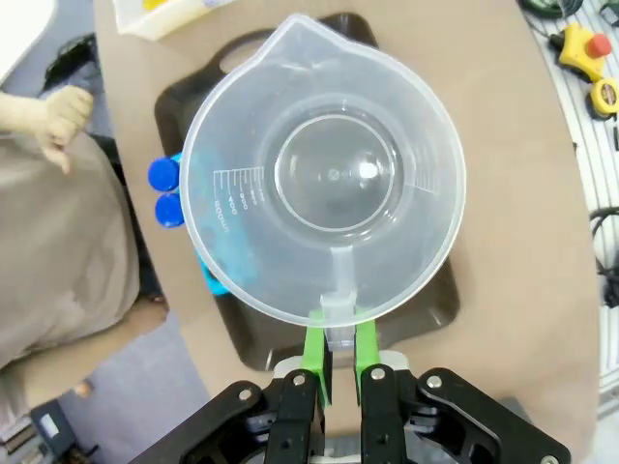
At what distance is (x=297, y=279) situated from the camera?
0.469 feet

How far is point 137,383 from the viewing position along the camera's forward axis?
5.386 ft

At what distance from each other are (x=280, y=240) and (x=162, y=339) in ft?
5.356

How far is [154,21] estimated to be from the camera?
36.0 cm

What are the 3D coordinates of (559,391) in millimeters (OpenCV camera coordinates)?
(375, 233, 403)

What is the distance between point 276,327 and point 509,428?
0.400 meters

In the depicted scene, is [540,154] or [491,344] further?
[491,344]

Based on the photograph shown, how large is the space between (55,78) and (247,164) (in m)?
1.904

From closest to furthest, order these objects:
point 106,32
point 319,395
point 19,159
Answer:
1. point 319,395
2. point 19,159
3. point 106,32

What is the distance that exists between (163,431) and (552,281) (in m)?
2.050

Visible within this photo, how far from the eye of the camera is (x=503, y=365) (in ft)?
1.356

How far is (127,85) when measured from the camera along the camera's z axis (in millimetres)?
437

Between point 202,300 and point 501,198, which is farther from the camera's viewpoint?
point 202,300

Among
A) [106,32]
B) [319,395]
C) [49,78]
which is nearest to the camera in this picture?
[319,395]

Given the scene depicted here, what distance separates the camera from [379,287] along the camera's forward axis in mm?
130

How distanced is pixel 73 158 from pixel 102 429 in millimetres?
2226

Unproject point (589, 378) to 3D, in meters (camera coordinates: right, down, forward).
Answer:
(0.431, 0.219, 0.391)

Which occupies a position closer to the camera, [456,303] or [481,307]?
[456,303]

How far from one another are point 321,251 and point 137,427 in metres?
2.203

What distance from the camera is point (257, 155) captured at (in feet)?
0.511

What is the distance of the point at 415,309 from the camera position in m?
0.416

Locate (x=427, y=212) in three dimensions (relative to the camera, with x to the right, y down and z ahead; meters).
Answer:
(0.046, -0.010, 0.136)

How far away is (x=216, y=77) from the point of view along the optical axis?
1.331 feet
